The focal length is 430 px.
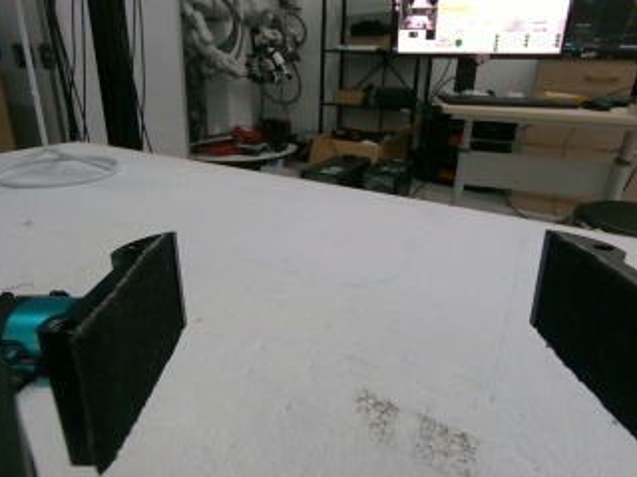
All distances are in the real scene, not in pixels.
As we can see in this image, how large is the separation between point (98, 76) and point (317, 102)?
7.266 ft

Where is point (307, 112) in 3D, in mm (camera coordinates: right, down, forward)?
(-89, -1014, 3466)

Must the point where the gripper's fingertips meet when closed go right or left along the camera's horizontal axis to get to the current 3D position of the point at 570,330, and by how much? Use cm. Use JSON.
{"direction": "right", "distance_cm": 4.3}

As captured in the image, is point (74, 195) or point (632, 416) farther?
point (74, 195)

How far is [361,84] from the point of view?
335.3cm

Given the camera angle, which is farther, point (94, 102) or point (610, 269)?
point (94, 102)

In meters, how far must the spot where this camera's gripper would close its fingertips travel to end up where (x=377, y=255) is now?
0.212

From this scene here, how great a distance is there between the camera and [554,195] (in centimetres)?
248.0

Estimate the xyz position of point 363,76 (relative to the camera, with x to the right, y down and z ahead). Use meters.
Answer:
(0.343, -1.249, 3.327)

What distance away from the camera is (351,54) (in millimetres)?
3182

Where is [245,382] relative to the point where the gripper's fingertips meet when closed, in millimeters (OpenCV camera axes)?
(-40, 58, 79)

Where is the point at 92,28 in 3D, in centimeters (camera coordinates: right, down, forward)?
(-66.7, -62.1, 125.7)

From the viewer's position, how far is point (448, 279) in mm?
289

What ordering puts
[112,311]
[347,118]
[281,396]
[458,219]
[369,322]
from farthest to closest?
[347,118], [458,219], [369,322], [281,396], [112,311]

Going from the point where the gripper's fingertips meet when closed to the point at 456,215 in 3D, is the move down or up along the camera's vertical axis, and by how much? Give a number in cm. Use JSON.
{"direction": "up", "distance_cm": 2.8}

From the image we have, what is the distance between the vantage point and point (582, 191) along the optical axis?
1739 mm

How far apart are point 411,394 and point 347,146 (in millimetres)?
2584

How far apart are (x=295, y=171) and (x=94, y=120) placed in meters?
1.681

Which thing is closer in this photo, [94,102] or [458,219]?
[458,219]

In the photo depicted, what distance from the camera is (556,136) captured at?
90.95 inches

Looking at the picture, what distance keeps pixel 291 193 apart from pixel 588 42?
1.596 m

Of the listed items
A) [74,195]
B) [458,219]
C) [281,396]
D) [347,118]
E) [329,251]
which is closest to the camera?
[281,396]

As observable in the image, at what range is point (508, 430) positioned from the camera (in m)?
0.172

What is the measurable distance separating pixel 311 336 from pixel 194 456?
85 millimetres

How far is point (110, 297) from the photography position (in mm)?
69

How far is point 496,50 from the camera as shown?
1575 millimetres

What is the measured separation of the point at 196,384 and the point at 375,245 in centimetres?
18.6
